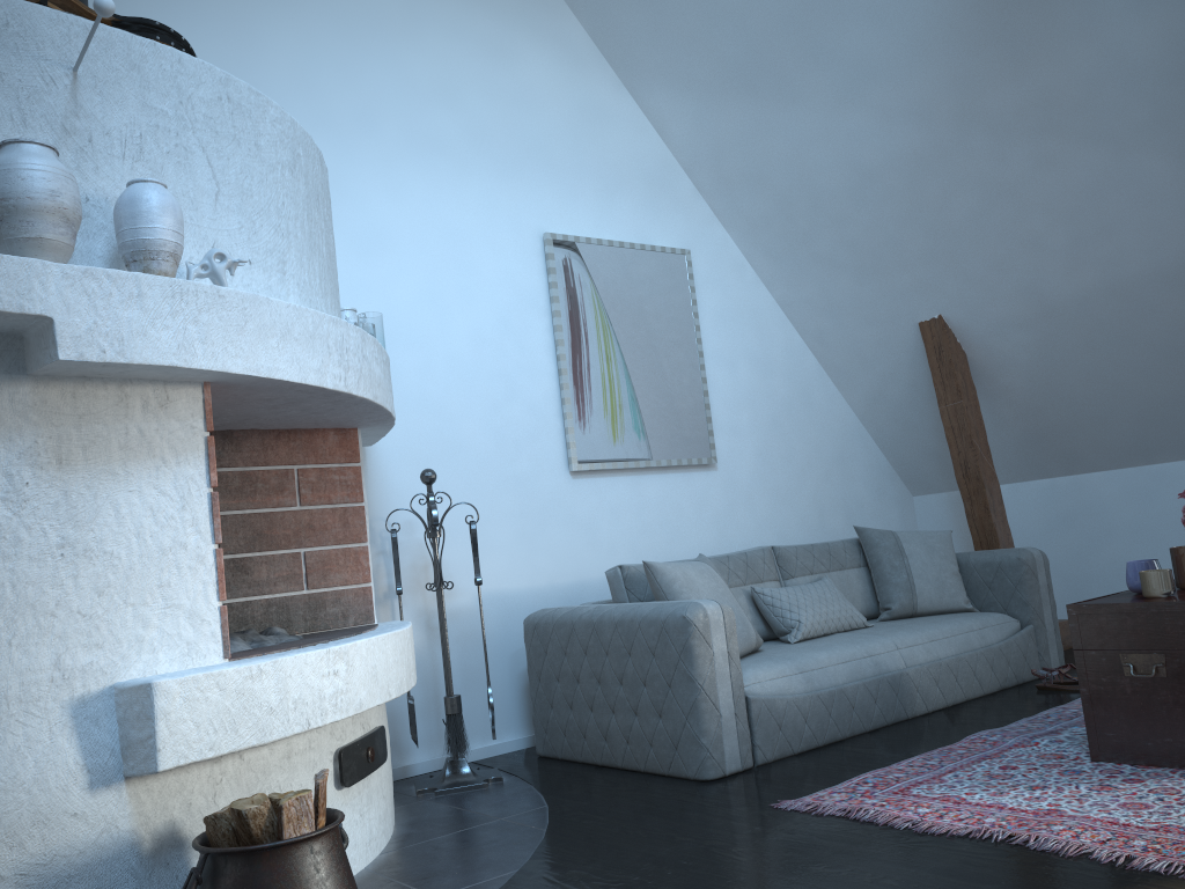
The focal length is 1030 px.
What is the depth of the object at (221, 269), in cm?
265.4
